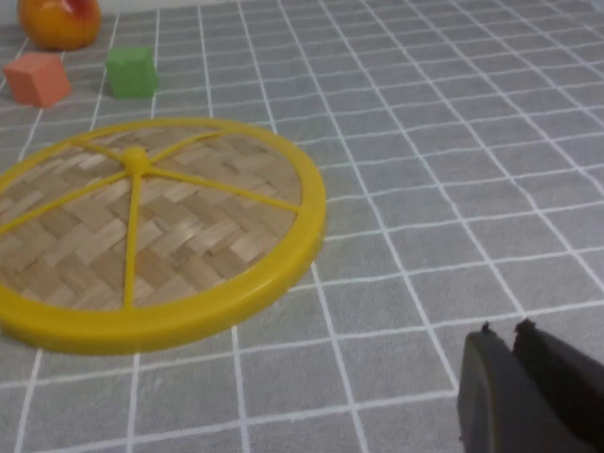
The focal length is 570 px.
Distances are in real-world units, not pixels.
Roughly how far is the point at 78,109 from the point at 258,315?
12.20 inches

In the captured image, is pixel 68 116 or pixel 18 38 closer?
pixel 68 116

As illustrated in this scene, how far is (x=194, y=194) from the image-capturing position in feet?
1.14

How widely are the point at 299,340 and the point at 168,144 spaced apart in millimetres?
186

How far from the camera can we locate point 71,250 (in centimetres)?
31.2

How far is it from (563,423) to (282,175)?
28.5 cm

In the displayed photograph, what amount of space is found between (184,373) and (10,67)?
37.5 cm

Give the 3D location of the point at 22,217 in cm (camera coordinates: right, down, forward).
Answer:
(-16.8, -0.6, 33.6)

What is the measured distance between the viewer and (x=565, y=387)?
101 mm

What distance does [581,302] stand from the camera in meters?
0.30

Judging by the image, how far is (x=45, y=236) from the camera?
323 mm

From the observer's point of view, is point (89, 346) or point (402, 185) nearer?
point (89, 346)

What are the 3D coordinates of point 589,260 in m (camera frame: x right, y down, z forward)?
(0.158, 0.019, 0.325)

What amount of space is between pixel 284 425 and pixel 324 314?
0.07m

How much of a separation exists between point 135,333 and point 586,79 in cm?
43.8

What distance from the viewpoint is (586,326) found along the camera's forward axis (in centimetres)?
28.8

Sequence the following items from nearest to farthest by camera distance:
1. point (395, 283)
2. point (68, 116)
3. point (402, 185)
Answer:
point (395, 283), point (402, 185), point (68, 116)

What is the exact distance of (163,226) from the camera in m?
0.32

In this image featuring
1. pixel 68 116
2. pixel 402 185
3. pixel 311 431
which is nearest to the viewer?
pixel 311 431

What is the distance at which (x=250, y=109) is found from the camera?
1.610 ft

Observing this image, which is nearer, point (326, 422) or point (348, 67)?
point (326, 422)

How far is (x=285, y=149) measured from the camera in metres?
0.40

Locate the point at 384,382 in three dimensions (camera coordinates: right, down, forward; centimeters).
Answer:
(3.8, 7.2, 26.4)
